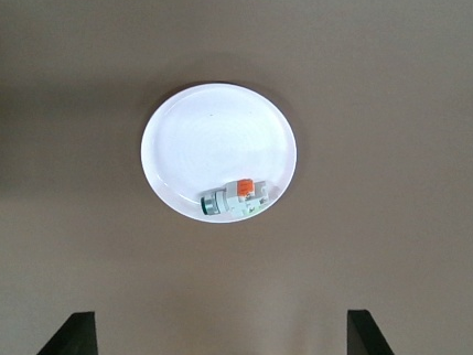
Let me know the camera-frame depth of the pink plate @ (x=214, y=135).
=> 512 mm
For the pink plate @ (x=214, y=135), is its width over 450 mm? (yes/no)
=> no
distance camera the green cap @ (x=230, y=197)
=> 520 mm
